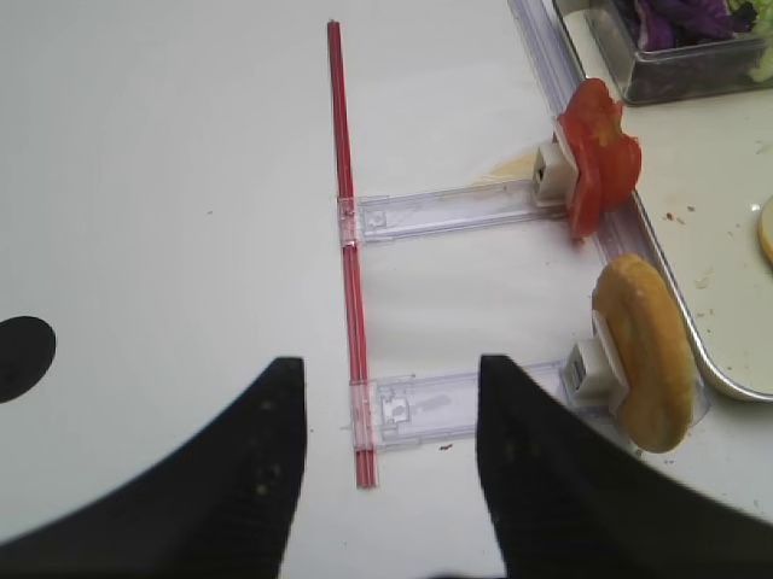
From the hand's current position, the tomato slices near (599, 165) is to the right.
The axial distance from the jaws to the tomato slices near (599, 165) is 25.3cm.
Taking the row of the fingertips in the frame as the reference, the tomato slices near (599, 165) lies above it.
